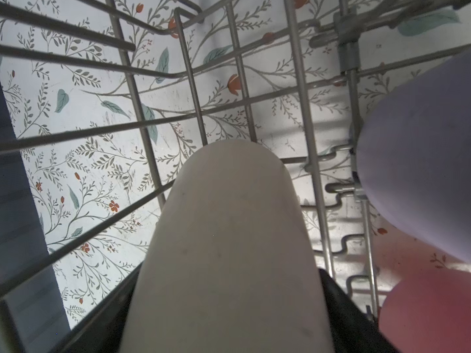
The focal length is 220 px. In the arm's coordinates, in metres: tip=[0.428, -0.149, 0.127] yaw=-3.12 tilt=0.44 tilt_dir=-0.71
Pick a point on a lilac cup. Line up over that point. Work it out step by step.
Lilac cup: at (460, 146)
Going straight down, the gripper lands at: (269, 193)
Error right in the image ≈ 0.064 m
Error up in the image ≈ 0.059 m
Image right, in the arm's axes = (cos(yaw), sin(yaw)) = (cos(-3.12), sin(-3.12)) = (-1.000, -0.022)
Image up, in the arm's axes = (-sin(yaw), cos(yaw)) = (0.022, -1.000)
Move = error right * image right + error up * image up = 0.064 * (-1.000, -0.022) + 0.059 * (0.022, -1.000) = (-0.063, -0.060) m
Goal = tip + move = (0.428, -0.149) + (-0.063, -0.060) = (0.365, -0.209) m
Distance to move = sqrt((-0.063)^2 + (-0.060)^2) = 0.087 m
Already lined up (within 0.02 m)? 0.087 >= 0.02, so no
